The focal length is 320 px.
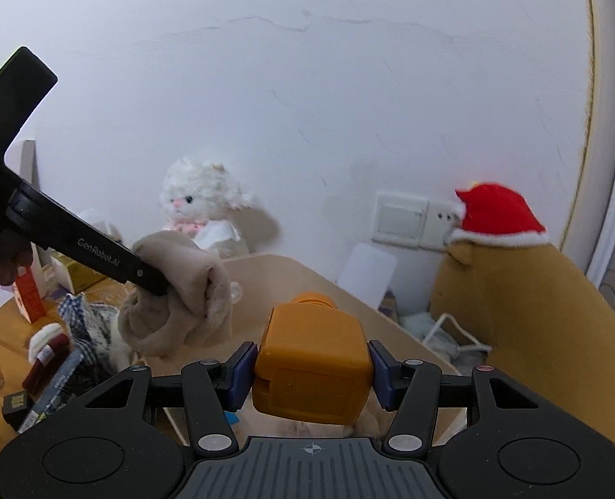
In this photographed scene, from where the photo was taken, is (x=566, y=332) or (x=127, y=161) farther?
(x=127, y=161)

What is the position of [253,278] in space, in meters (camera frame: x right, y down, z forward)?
(-0.069, 0.036, 0.404)

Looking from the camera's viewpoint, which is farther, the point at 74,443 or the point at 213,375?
the point at 213,375

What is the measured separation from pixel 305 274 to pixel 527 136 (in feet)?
1.48

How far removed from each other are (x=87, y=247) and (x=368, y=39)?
0.48 metres

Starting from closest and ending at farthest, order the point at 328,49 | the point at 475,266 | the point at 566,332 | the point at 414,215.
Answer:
the point at 566,332
the point at 475,266
the point at 328,49
the point at 414,215

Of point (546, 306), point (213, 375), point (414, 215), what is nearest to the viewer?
point (213, 375)

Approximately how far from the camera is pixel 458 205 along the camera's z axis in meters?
0.45

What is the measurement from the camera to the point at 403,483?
4.2cm

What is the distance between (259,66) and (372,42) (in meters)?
0.18

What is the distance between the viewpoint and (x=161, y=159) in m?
0.54

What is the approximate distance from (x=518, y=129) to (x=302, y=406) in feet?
1.83

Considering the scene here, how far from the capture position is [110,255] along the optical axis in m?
0.14

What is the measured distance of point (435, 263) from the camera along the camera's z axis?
557 millimetres

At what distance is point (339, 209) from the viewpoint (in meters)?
0.54

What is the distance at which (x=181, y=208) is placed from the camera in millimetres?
450

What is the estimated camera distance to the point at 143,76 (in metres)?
0.48

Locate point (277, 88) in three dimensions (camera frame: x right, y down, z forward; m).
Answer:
(-0.048, -0.260, 0.472)

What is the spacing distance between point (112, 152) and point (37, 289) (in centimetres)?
30.2

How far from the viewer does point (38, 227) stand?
0.346ft

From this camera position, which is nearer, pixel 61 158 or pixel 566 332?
pixel 566 332

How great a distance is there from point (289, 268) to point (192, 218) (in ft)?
0.57

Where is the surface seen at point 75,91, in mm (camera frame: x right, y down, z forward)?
(-492, -350, 491)
